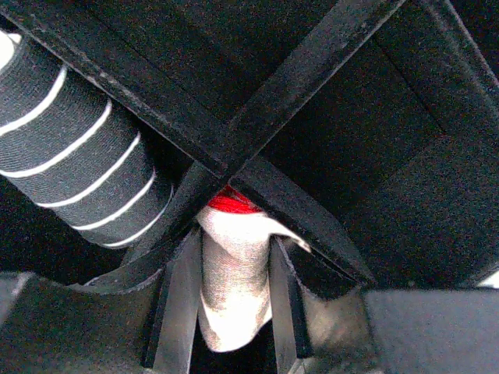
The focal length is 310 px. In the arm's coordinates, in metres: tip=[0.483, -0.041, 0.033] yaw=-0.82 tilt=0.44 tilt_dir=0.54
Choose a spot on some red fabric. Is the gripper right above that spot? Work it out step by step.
Red fabric: pixel (229, 202)
Going straight down, the gripper lands at: (236, 225)
Gap right in the picture ≈ -0.003 m
Gap up in the picture ≈ 0.027 m
Picture right, in the arm's axes = (cos(yaw), sin(yaw)) = (cos(-0.82), sin(-0.82)) = (0.682, -0.731)
Picture up, in the arm's axes = (-sin(yaw), cos(yaw)) = (0.731, 0.682)
Move = gap right · picture right + gap up · picture up = -0.003 · (0.682, -0.731) + 0.027 · (0.731, 0.682) = (0.018, 0.021) m
Goal = tip + move = (0.483, -0.041) + (0.018, 0.021) = (0.501, -0.020) m
Distance to move = √(0.018² + 0.021²) = 0.028 m
Lined up (within 0.02 m)? 0.028 ≥ 0.02, so no
